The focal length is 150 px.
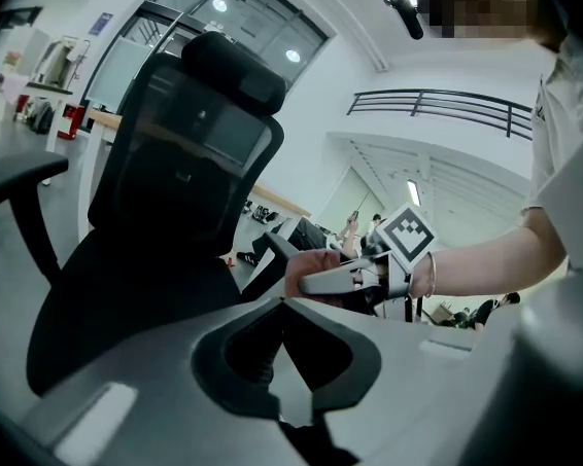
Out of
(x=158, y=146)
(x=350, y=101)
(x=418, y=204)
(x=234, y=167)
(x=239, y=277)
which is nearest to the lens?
(x=158, y=146)

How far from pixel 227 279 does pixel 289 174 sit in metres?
3.037

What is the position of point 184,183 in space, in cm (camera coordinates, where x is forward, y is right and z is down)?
(38.1, -30.7, -14.1)

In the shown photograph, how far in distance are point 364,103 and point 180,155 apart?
12.981ft

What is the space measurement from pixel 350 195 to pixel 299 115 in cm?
280.1

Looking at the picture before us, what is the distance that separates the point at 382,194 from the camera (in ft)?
17.021

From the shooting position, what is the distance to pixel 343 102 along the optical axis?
2795 mm

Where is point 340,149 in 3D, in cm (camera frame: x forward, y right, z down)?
(343.9, 121.4, -201.9)

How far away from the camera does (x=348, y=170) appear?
399.8cm

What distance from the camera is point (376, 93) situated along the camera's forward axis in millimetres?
2385

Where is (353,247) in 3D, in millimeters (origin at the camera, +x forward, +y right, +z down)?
(1294, 532, 126)

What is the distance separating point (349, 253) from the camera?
1253mm

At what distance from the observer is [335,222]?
4.781m

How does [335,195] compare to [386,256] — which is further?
[335,195]

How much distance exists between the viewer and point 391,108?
7.038 feet

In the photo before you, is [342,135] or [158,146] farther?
[342,135]

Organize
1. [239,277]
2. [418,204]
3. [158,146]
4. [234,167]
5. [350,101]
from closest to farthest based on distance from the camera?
[158,146]
[234,167]
[239,277]
[350,101]
[418,204]

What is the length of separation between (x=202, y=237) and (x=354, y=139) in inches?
133.77

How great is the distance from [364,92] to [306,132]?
175.1 centimetres

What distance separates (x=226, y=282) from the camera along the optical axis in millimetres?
479

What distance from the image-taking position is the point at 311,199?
3.781 m

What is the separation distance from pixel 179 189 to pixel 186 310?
12.92 inches

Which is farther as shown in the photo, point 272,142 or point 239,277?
point 239,277
